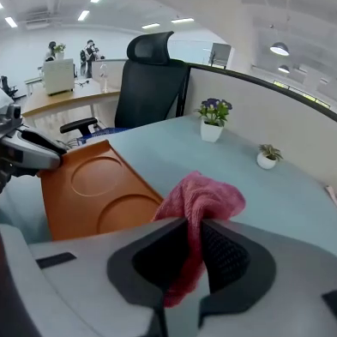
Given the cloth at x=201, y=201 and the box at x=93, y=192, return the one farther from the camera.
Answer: box
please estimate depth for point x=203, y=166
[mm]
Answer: 341
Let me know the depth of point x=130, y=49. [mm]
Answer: 587
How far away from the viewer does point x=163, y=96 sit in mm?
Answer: 571
